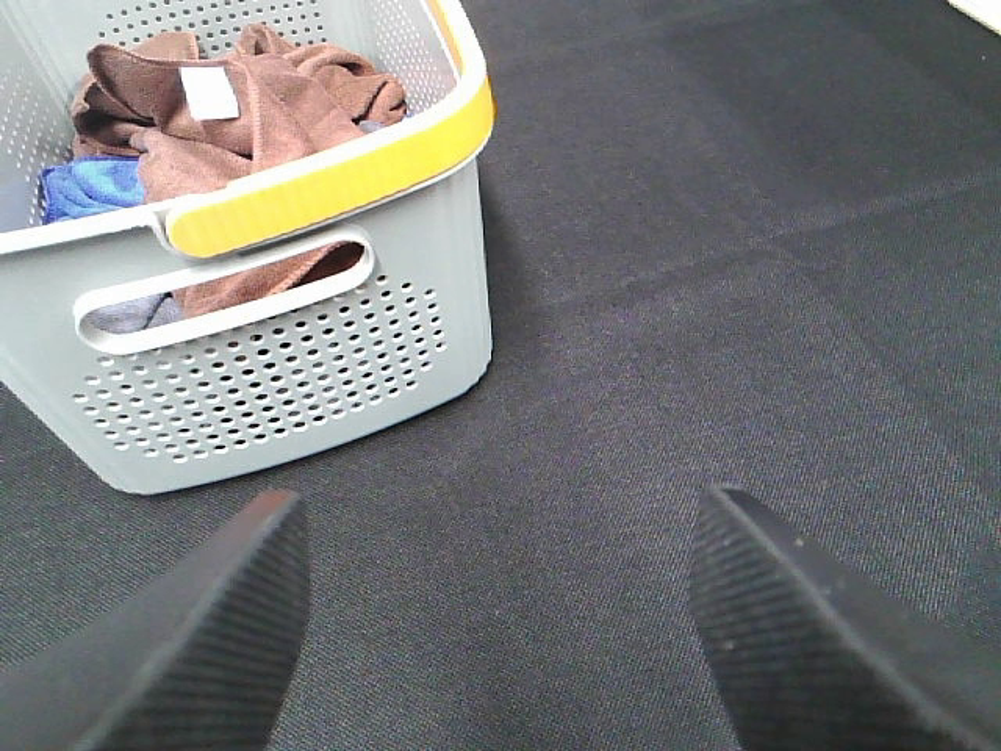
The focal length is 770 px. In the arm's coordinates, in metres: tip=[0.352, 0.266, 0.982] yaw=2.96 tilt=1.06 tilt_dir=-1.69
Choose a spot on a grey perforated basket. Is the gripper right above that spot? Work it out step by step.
Grey perforated basket: pixel (299, 377)
Going straight down, the gripper lands: below the picture
Error right in the picture ≈ -0.109 m
Error up in the picture ≈ 0.172 m
Picture right, in the arm's axes = (cos(yaw), sin(yaw)) = (cos(2.96), sin(2.96)) = (-0.984, 0.181)
Picture up, in the arm's axes = (-sin(yaw), cos(yaw)) = (-0.181, -0.984)
Move = error right * picture right + error up * picture up = -0.109 * (-0.984, 0.181) + 0.172 * (-0.181, -0.984) = (0.076, -0.189) m
Target = tip + move = (0.352, 0.266) + (0.076, -0.189) = (0.428, 0.077) m
Distance to move = sqrt(0.076^2 + (-0.189)^2) = 0.204 m
Lined up (within 0.02 m)? 0.204 >= 0.02, so no
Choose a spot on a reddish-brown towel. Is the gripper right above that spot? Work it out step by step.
Reddish-brown towel: pixel (236, 97)
Going straight down, the gripper lands: below the picture
Error right in the picture ≈ -0.168 m
Error up in the picture ≈ 0.361 m
Picture right, in the arm's axes = (cos(yaw), sin(yaw)) = (cos(2.96), sin(2.96)) = (-0.984, 0.181)
Picture up, in the arm's axes = (-sin(yaw), cos(yaw)) = (-0.181, -0.984)
Move = error right * picture right + error up * picture up = -0.168 * (-0.984, 0.181) + 0.361 * (-0.181, -0.984) = (0.100, -0.386) m
Target = tip + move = (0.352, 0.266) + (0.100, -0.386) = (0.452, -0.120) m
Distance to move = sqrt(0.100^2 + (-0.386)^2) = 0.399 m
Lined up (within 0.02 m)? 0.399 >= 0.02, so no
